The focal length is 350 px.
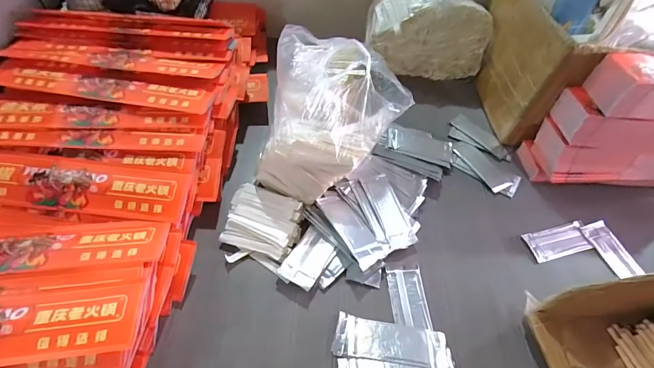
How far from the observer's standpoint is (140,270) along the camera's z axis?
0.390 metres

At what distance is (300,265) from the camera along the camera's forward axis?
0.469 metres

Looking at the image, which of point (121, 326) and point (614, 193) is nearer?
point (121, 326)

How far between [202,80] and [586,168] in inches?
25.47

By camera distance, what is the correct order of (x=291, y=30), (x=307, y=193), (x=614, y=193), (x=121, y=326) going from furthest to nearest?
(x=614, y=193) > (x=307, y=193) > (x=291, y=30) > (x=121, y=326)

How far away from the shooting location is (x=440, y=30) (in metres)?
0.692

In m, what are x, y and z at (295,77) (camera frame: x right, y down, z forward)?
(-0.040, -0.135, 0.444)

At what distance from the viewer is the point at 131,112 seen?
51.0cm

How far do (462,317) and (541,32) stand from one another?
0.462 m

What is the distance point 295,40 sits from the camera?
0.449 m

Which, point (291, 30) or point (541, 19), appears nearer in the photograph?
point (291, 30)

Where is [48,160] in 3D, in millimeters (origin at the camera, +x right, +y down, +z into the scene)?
(-379, -32, 473)

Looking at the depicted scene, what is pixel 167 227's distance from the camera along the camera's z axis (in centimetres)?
45.0

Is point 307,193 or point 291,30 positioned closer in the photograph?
point 291,30

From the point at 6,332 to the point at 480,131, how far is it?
749 millimetres

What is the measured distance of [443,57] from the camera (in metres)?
0.751

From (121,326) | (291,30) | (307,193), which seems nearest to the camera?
(121,326)

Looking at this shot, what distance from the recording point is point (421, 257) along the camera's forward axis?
0.511m

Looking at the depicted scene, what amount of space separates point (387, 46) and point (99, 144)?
0.574 meters

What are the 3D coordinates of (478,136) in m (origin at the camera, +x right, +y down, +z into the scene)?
(0.297, -0.093, 0.680)

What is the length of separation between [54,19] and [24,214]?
0.341 m

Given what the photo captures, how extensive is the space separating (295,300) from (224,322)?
9.1 cm

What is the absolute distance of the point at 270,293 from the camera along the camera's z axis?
0.459 meters
